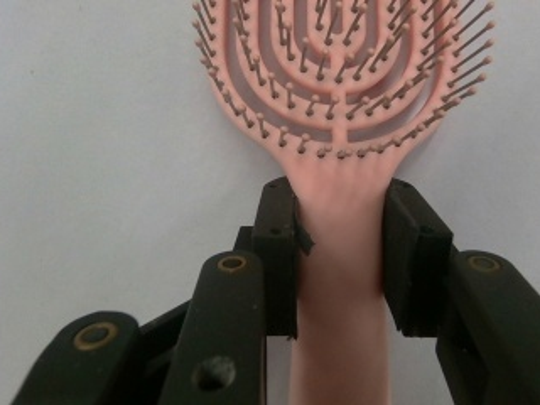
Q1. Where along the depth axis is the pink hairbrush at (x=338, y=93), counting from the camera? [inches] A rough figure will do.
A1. 3 inches

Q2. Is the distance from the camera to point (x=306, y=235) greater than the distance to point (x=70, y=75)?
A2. no

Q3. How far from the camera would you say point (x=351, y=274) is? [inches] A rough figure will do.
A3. 3 inches

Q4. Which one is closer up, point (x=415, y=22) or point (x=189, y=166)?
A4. point (x=415, y=22)

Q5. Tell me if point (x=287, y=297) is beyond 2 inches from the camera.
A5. yes

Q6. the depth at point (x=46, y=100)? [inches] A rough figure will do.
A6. 5 inches

